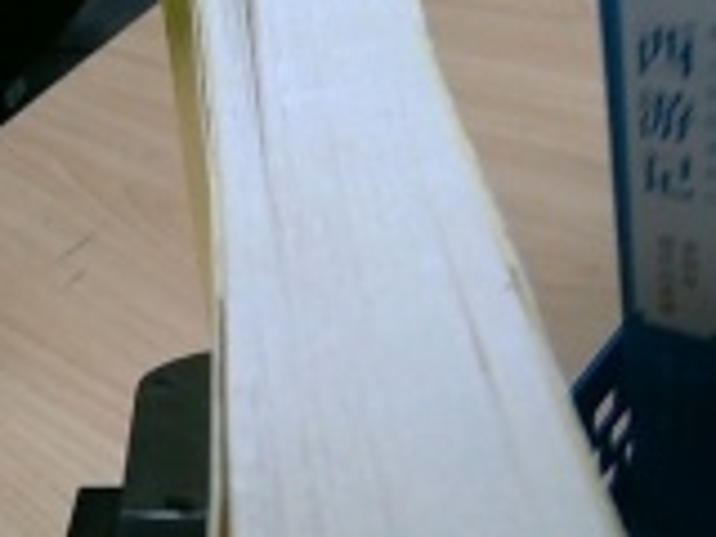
### The blue cover @ (695, 149) and pixel (606, 306): which is further from the camera?
Pixel (606, 306).

### Pixel (29, 342) and pixel (494, 46): which is further from the camera?
Pixel (494, 46).

### Pixel (637, 270) and pixel (100, 29): which is further from the camera?
Pixel (100, 29).

### What is the Euclidean distance between pixel (494, 46) and the blue cover @ (695, 149)?
~37.3 cm.

### Depth reading at pixel (548, 105)?
~50.5 cm.

### How far from the camera would you say pixel (534, 55) is?
~53.7 cm.

### Based on this photo, what's the distance between pixel (637, 270) and pixel (100, 29)?
~182.1 cm.

